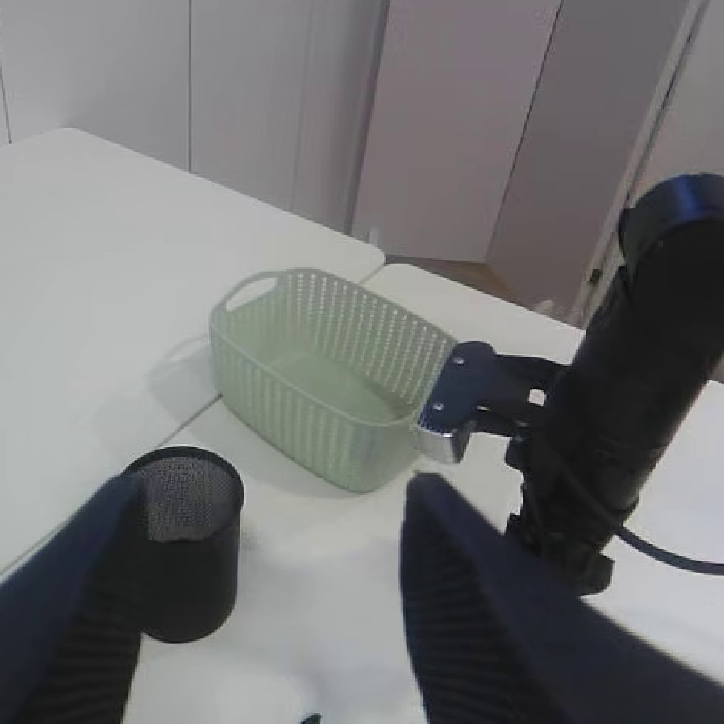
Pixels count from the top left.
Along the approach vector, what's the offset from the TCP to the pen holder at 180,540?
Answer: It's 277 millimeters.
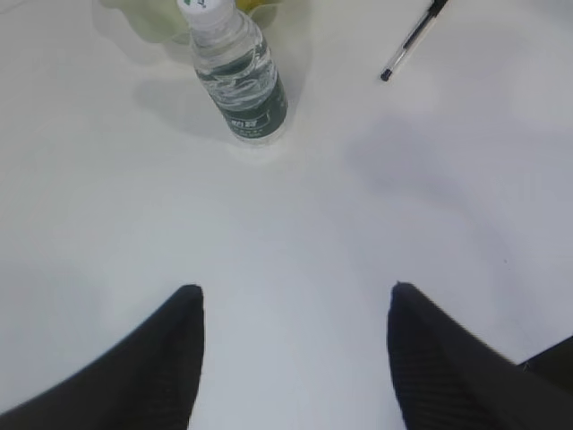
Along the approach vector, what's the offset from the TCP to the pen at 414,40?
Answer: It's 360 millimeters.
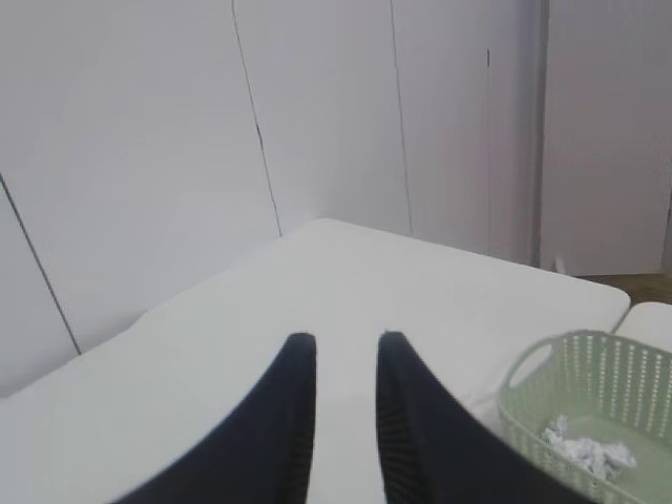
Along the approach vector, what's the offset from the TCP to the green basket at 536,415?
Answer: It's 284 millimeters.
